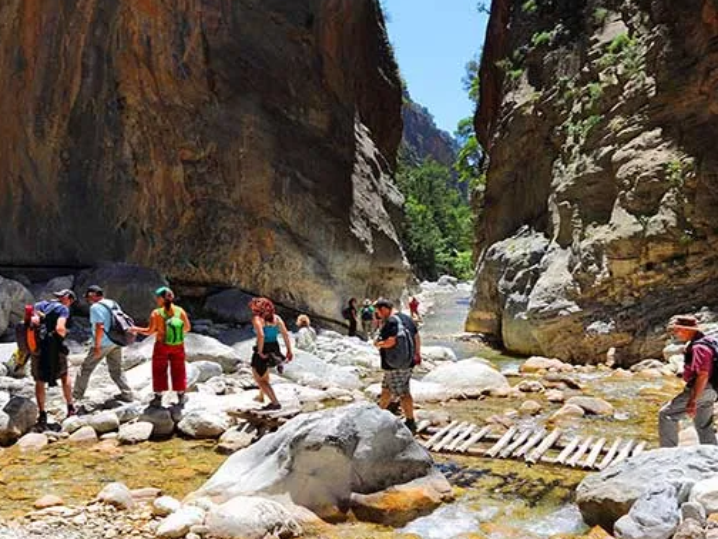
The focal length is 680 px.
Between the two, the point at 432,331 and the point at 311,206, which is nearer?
the point at 311,206

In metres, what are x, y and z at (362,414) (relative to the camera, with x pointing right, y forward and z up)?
(0.03, 5.92, -1.25)

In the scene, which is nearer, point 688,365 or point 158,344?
point 688,365

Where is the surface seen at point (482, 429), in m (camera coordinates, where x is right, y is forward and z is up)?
(1.45, 8.06, -1.89)

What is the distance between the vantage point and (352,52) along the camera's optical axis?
2417 cm

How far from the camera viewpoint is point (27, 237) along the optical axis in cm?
1448

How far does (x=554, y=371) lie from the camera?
1398cm

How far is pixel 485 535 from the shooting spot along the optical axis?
5065mm

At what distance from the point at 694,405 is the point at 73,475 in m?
5.65

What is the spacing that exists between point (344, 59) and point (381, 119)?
424 centimetres

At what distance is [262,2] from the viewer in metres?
19.7

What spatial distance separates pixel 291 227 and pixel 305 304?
6.95ft

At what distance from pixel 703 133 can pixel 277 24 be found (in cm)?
1192

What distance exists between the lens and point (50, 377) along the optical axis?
801cm

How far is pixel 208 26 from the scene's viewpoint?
59.4 feet

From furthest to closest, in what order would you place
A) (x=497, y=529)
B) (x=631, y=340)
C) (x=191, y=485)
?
(x=631, y=340) → (x=191, y=485) → (x=497, y=529)

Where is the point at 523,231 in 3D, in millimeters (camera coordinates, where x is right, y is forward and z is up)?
(4977, 20657, 1143)

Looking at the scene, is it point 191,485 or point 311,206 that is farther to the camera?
point 311,206

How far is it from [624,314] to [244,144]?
10.3 meters

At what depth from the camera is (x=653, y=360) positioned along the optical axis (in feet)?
45.7

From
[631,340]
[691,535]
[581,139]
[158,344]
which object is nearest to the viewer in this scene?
[691,535]

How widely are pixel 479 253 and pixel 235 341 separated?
13.5 m

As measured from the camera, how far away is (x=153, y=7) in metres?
17.0
